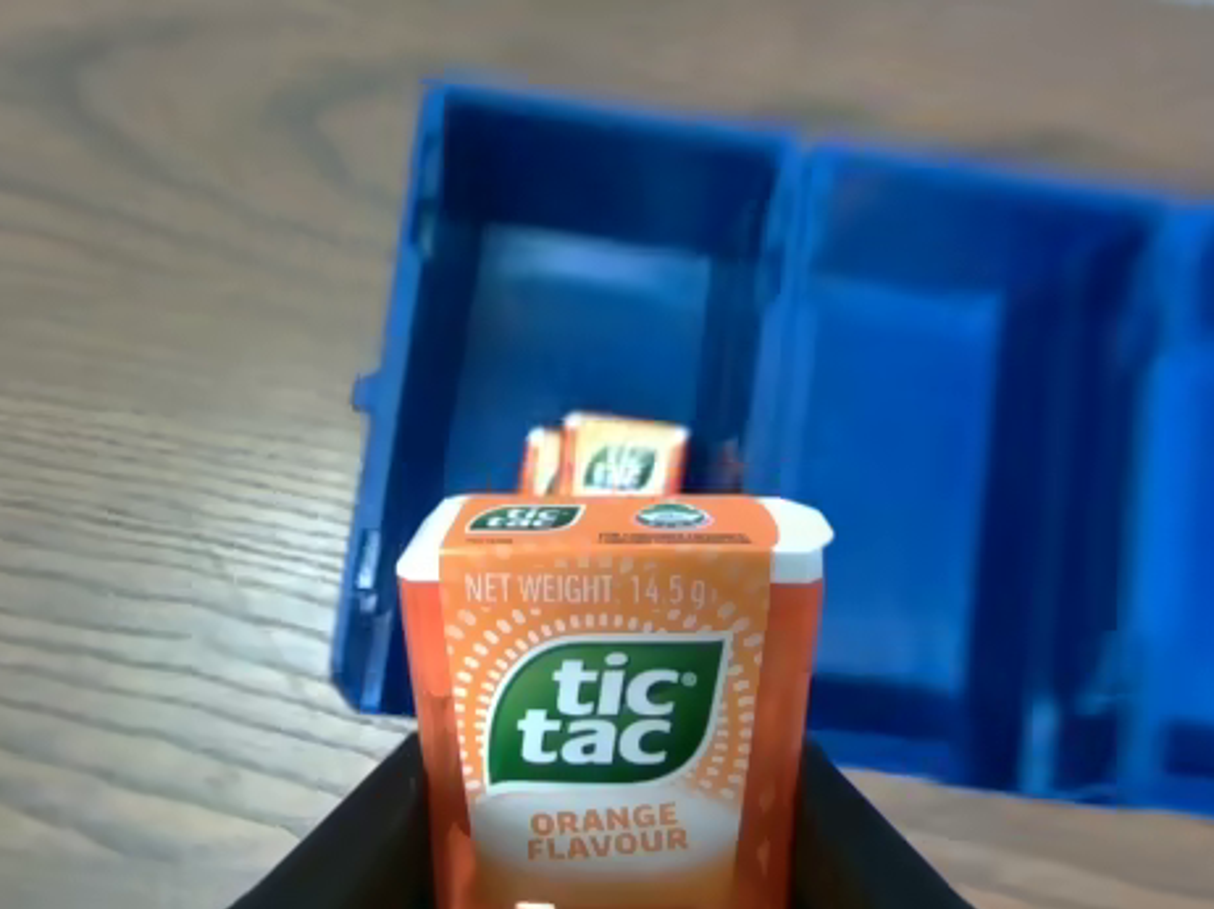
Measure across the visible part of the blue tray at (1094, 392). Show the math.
Real span ≈ 18.0 cm
Edges: (883, 769), (961, 164)
Span in the image = √((961 - 883)² + (769 - 164)²) = 610 px
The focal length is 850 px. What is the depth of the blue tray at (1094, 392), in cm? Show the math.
Depth = focal length × real span / span in the image = 850 × 18.0 / 610 = 25.1 cm
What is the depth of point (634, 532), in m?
0.08
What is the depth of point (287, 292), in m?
0.30
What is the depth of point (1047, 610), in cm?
26.0
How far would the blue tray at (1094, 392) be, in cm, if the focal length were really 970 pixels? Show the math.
Depth = focal length × real span / span in the image = 970 × 18.0 / 610 = 28.6 cm
